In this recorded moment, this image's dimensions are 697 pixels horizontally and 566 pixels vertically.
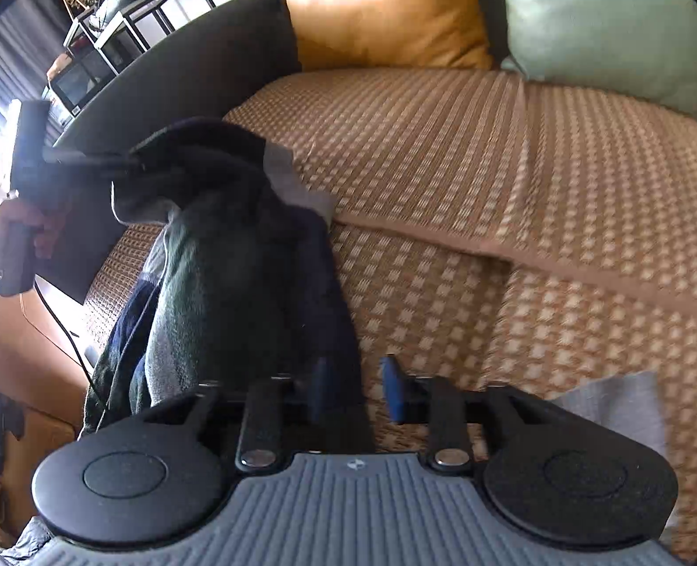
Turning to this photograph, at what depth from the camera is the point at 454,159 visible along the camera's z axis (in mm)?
275

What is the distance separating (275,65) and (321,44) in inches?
6.54

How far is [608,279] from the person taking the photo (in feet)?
0.567

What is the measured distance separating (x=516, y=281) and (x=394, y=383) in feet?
0.464

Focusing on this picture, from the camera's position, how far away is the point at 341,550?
36mm

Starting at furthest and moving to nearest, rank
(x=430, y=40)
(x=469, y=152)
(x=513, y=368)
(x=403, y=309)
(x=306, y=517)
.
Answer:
1. (x=430, y=40)
2. (x=469, y=152)
3. (x=403, y=309)
4. (x=513, y=368)
5. (x=306, y=517)

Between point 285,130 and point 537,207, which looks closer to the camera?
point 537,207

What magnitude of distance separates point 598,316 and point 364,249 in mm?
178

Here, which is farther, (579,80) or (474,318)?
(579,80)

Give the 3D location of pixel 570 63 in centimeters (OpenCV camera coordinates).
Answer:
(29.2, -29.6, 28.4)

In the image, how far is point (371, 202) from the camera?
0.278 metres

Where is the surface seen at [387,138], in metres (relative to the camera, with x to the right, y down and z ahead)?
(0.041, -0.154, 0.323)

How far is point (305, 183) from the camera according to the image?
1.056 ft

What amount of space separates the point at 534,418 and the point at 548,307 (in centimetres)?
13.9

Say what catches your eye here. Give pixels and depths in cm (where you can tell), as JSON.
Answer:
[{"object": "grey cloth", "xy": [620, 407], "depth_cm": 12.6}, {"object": "garment", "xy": [241, 244]}]

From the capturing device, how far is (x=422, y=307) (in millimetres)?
212

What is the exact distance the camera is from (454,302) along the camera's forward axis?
0.207 metres

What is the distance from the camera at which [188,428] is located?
0.062 m
